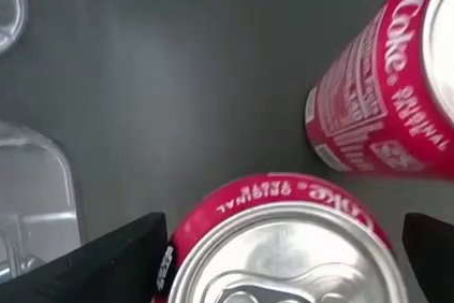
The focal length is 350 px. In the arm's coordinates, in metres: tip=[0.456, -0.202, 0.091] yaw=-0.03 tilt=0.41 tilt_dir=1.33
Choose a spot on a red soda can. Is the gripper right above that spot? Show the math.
Red soda can: pixel (276, 287)
Spot straight below the gripper: (289, 232)
Gap right in the image ≈ -0.011 m
Gap up in the image ≈ -0.005 m
Image right, in the arm's axes = (cos(yaw), sin(yaw)) = (cos(-0.03), sin(-0.03)) = (1.000, -0.030)
Image up, in the arm's axes = (-sin(yaw), cos(yaw)) = (0.030, 1.000)
Move = gap right × image right + gap up × image up = -0.011 × (1.000, -0.030) + (-0.005) × (0.030, 1.000) = (-0.011, -0.005) m
Target = tip + move = (0.456, -0.202) + (-0.011, -0.005) = (0.445, -0.207) m
Distance to move = √((-0.011)² + (-0.005)²) = 0.012 m
Lined up (within 0.02 m)? 0.012 < 0.02, so yes
